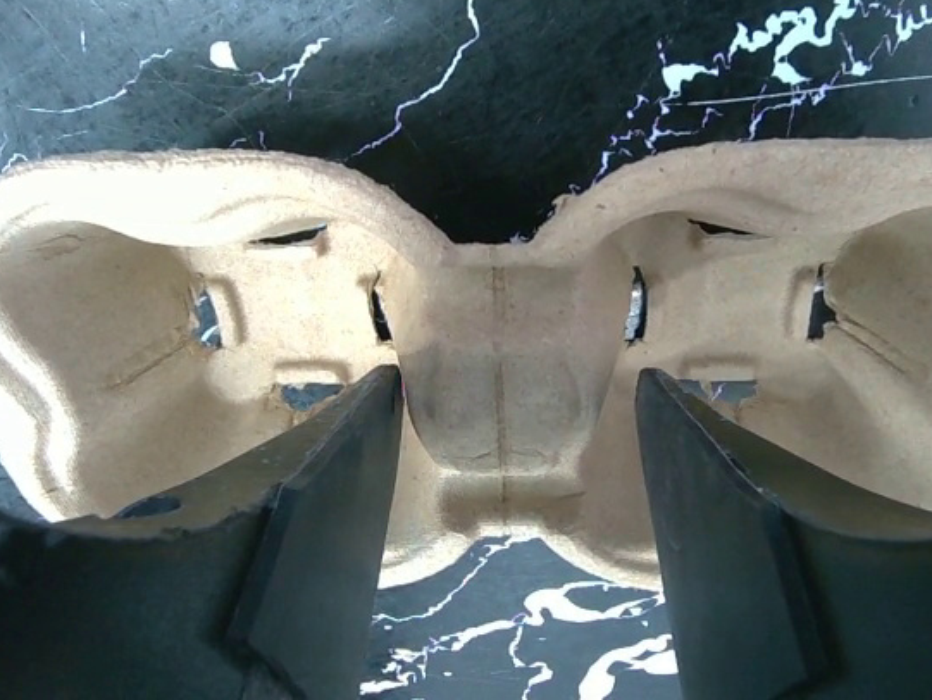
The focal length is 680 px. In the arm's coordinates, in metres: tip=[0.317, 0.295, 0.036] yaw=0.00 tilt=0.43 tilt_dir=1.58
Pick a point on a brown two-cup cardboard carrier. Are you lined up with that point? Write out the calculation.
Brown two-cup cardboard carrier: at (503, 306)
Where the gripper would land: (517, 381)
Error right in the picture ≈ -0.001 m
Error up in the picture ≈ 0.028 m
Picture right, in the arm's axes = (cos(yaw), sin(yaw)) = (cos(0.00), sin(0.00)) = (1.000, 0.000)
Picture up, in the arm's axes = (-sin(yaw), cos(yaw)) = (0.000, 1.000)
Move = error right * picture right + error up * picture up = -0.001 * (1.000, 0.000) + 0.028 * (0.000, 1.000) = (-0.001, 0.028) m
Target = tip + move = (0.317, 0.295) + (-0.001, 0.028) = (0.316, 0.323) m
Distance to move = sqrt((-0.001)^2 + 0.028^2) = 0.028 m
Lined up (within 0.02 m)? 0.028 >= 0.02, so no
